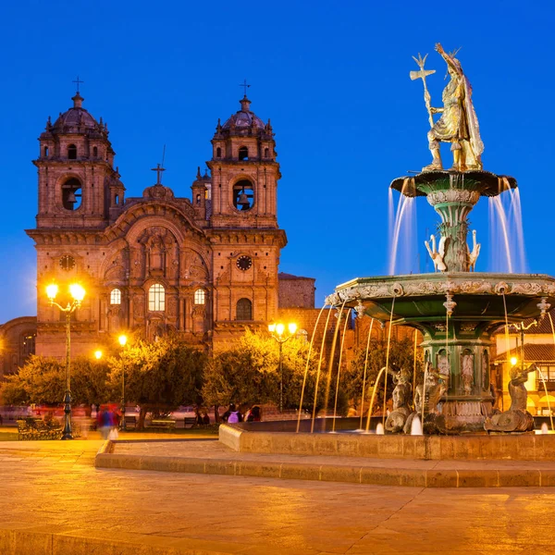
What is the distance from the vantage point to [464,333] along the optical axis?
50.3ft

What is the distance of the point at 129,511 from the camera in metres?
8.56

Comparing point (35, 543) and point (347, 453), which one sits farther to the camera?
point (347, 453)

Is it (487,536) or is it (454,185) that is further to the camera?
(454,185)

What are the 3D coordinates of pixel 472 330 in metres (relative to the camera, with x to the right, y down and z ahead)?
(3.00, 0.82, 15.32)

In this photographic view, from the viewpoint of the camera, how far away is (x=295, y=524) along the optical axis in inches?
308

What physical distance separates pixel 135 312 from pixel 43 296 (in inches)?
220

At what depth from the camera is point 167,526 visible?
7.74m

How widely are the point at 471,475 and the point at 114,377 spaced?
35.0 m

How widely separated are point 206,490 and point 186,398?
113 feet

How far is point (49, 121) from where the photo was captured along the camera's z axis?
61.7 m

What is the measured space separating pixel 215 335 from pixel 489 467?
160 ft

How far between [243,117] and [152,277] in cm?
1132

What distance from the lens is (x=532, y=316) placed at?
15.5 metres

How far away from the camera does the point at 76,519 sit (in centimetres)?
820

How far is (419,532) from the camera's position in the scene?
7.44m

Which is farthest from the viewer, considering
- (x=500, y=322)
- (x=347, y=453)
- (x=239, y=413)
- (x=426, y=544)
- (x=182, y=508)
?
(x=239, y=413)

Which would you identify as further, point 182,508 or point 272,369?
point 272,369

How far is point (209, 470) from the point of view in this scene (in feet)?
38.4

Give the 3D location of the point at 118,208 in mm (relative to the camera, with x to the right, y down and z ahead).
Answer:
(-9793, -4254, 61469)

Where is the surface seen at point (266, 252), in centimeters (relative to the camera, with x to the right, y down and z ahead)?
(-64, -147, 5969)

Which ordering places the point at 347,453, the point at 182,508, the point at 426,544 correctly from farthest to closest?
the point at 347,453
the point at 182,508
the point at 426,544

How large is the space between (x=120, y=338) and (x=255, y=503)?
30.7 metres
